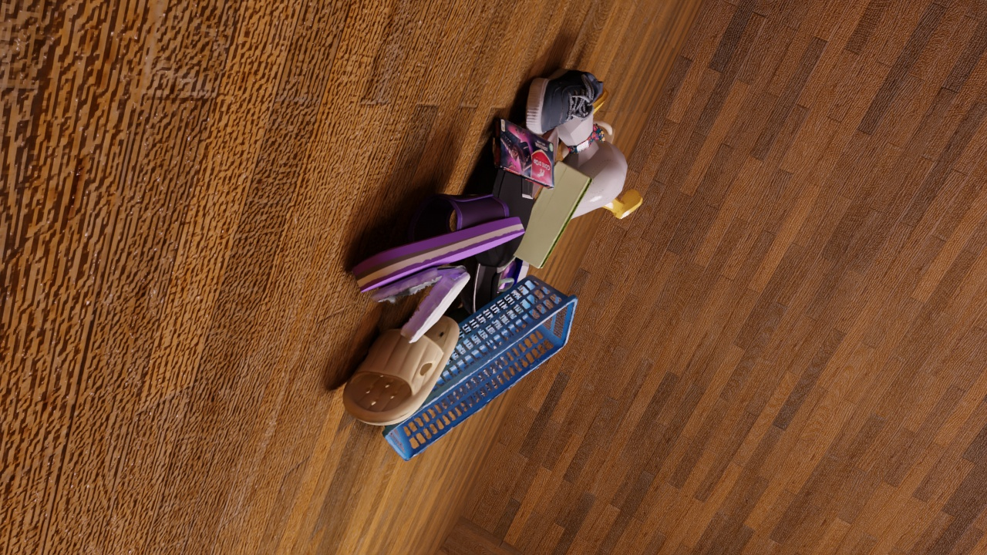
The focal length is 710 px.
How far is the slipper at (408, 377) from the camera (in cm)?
98.0
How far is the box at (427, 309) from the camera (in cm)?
91.3
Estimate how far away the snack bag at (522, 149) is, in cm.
105.9
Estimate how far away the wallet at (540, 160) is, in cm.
115.5
